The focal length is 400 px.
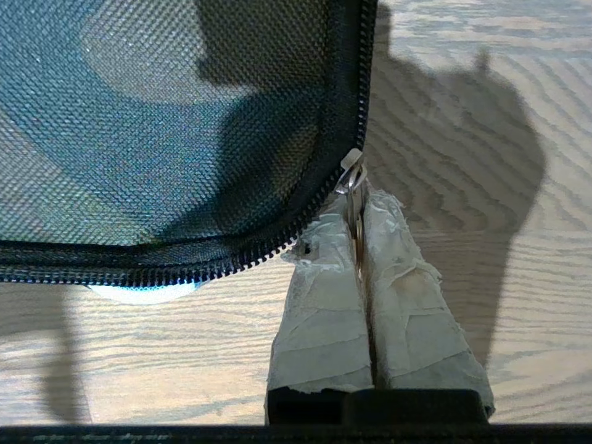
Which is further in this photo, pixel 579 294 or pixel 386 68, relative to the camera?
pixel 579 294

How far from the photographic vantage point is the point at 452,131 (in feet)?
0.914

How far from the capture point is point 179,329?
0.325 metres

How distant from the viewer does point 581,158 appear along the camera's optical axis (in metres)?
0.298

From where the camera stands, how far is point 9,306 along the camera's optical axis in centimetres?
30.0

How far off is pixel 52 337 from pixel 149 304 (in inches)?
3.13

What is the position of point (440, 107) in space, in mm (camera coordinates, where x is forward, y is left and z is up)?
(271, -101, 80)

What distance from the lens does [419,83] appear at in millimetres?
263

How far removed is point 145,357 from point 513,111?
34.6 centimetres

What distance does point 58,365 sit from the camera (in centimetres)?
32.6

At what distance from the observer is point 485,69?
10.38 inches

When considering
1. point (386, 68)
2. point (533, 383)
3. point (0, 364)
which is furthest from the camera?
point (533, 383)

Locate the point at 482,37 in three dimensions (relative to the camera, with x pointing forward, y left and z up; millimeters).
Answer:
(255, -124, 123)

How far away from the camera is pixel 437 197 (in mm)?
300

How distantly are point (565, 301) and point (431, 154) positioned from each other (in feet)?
0.700

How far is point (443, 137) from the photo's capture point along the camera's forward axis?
0.280 m

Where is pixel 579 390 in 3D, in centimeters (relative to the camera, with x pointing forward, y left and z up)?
(41.5, -31.4, -18.6)

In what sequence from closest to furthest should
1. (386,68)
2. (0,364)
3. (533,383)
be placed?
(386,68), (0,364), (533,383)

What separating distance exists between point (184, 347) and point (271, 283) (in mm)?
93

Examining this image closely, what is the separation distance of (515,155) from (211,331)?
0.278 metres

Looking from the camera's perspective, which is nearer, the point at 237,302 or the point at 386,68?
the point at 386,68

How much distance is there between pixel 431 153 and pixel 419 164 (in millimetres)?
12
